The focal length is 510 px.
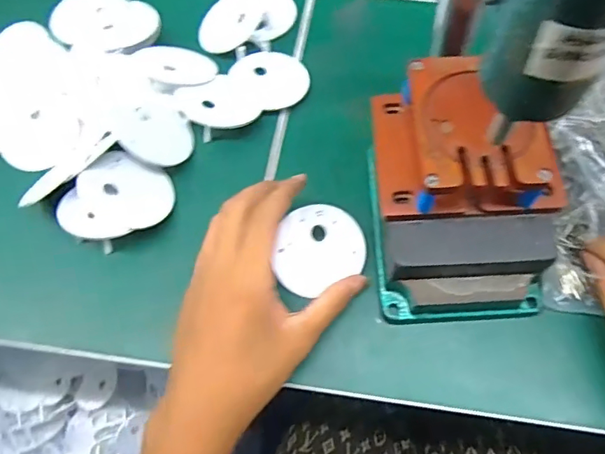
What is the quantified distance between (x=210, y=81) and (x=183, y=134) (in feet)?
0.174

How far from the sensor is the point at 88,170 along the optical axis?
1.188 feet

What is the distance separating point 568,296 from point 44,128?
40.4 cm

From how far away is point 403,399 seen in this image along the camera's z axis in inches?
12.98

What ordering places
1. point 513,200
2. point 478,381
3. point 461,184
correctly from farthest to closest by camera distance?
1. point 478,381
2. point 513,200
3. point 461,184

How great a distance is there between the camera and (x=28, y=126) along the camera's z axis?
0.412 m

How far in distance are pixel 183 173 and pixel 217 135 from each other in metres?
0.041

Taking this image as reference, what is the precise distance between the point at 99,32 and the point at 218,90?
119 millimetres

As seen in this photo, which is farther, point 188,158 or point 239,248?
point 188,158

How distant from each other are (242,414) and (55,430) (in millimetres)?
497

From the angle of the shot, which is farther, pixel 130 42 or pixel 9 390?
pixel 9 390

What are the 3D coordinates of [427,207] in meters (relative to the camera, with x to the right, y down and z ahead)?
(0.074, -0.012, 0.295)

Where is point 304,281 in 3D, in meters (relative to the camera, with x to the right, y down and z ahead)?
(0.002, 0.036, 0.352)

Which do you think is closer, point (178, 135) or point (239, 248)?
point (239, 248)

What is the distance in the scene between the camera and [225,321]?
0.295 metres

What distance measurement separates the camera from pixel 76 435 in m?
0.685

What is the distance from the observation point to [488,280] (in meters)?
0.318

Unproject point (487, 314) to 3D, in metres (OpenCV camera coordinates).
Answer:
(0.123, 0.058, 0.332)

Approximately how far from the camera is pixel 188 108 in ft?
1.296

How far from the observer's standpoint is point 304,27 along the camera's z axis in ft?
1.449

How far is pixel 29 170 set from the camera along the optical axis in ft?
1.331

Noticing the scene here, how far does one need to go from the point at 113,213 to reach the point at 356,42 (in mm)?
234

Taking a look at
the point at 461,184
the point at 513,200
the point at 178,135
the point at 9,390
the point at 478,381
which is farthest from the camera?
the point at 9,390
